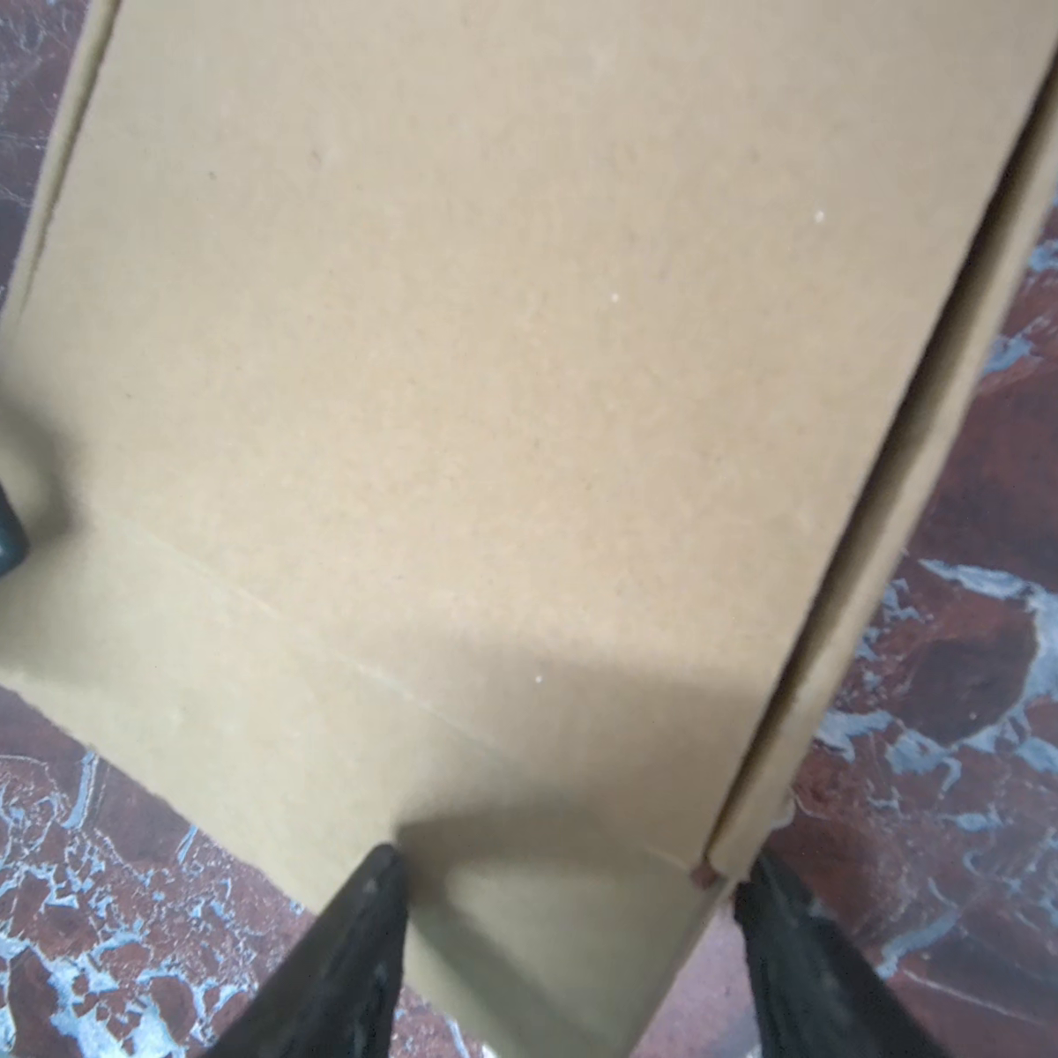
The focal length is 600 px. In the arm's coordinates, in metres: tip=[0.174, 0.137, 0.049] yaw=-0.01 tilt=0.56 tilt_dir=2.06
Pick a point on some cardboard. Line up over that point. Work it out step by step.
Cardboard: pixel (502, 317)
Spot straight below the gripper: (558, 875)
Error right in the picture ~ -0.005 m
Error up in the picture ~ 0.080 m
Picture right, in the arm's axes = (cos(yaw), sin(yaw)) = (cos(-0.01), sin(-0.01)) = (1.000, -0.010)
Picture up, in the arm's axes = (-sin(yaw), cos(yaw)) = (0.010, 1.000)
Move = error right * picture right + error up * picture up = -0.005 * (1.000, -0.010) + 0.080 * (0.010, 1.000) = (-0.004, 0.080) m
Goal = tip + move = (0.174, 0.137) + (-0.004, 0.080) = (0.170, 0.217) m
Length of the move = sqrt((-0.004)**2 + 0.080**2) = 0.080 m
Lined up before the move (within 0.02 m)? 0.080 >= 0.02, so no
